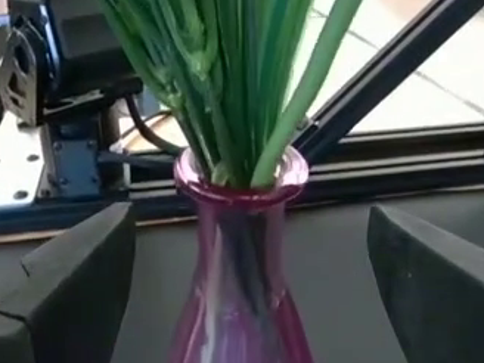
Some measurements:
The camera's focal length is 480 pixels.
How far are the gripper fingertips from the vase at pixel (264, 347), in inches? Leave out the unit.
1.5

